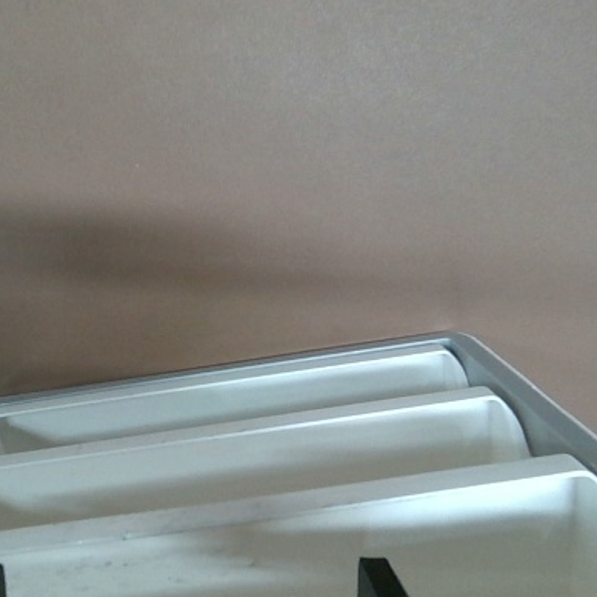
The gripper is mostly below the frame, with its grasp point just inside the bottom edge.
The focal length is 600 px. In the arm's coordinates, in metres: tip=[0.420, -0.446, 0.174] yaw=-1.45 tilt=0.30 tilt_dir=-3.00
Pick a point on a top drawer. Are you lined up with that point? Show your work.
Top drawer: pixel (233, 580)
Going straight down, the gripper lands at: (187, 520)
Offset right in the picture ≈ 0.014 m
Offset up in the picture ≈ -0.021 m
Picture right, in the arm's axes = (cos(yaw), sin(yaw)) = (cos(-1.45), sin(-1.45)) = (0.121, -0.993)
Picture up, in the arm's axes = (-sin(yaw), cos(yaw)) = (0.993, 0.121)
Move = offset right × picture right + offset up × picture up = 0.014 × (0.121, -0.993) + (-0.021) × (0.993, 0.121) = (-0.019, -0.016) m
Goal = tip + move = (0.420, -0.446) + (-0.019, -0.016) = (0.401, -0.462) m
Length of the move = √((-0.019)² + (-0.016)²) = 0.025 m
Lined up (within 0.02 m)? 0.025 ≥ 0.02, so no
